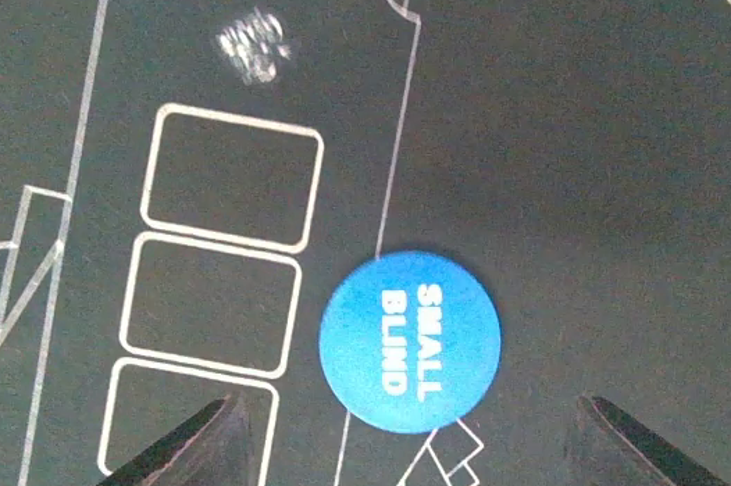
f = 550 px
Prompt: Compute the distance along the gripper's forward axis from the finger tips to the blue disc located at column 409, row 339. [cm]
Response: Roughly 4.7 centimeters ahead of the tips.

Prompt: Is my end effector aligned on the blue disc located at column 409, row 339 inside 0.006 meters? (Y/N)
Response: N

